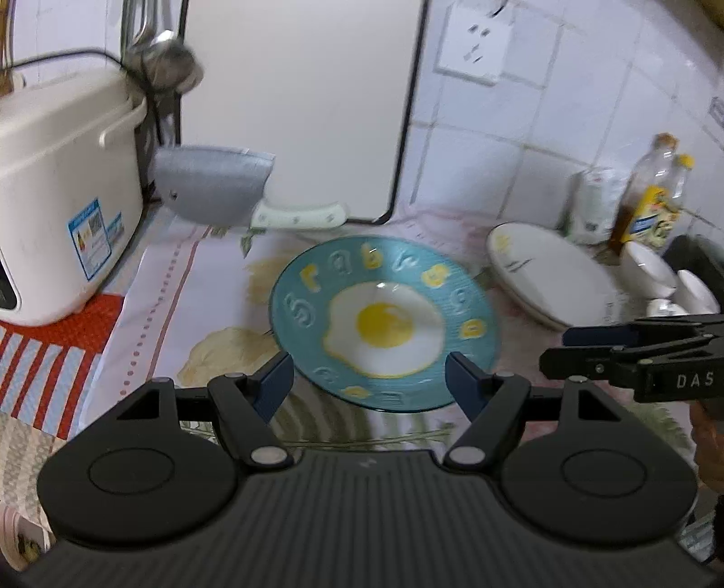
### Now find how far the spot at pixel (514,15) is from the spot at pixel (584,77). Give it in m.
Around 0.150 meters.

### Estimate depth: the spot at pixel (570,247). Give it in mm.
Around 435 millimeters.

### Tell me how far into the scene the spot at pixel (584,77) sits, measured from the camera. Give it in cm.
Around 34.8 centimeters.

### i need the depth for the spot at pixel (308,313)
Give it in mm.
Around 304 millimeters.

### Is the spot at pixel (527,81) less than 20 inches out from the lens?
Yes.

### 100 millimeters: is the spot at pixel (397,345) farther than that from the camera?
Yes.

